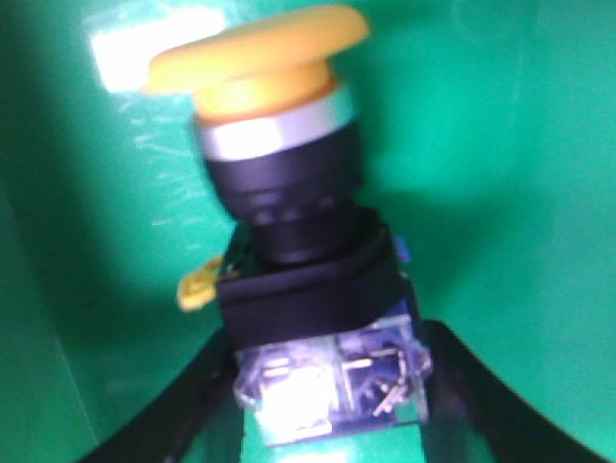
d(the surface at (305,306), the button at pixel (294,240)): 1.1 cm
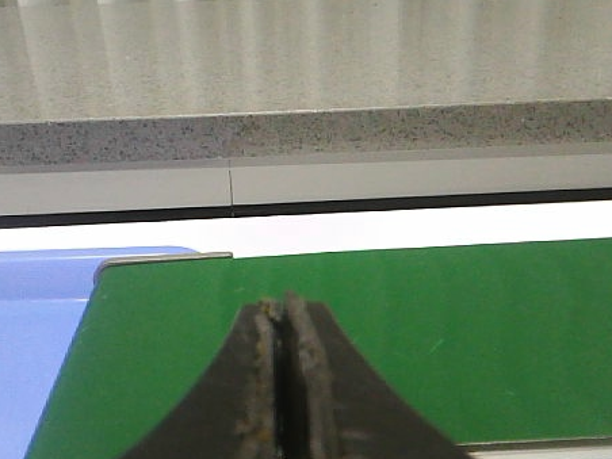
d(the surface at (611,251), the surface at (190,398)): 35.3 cm
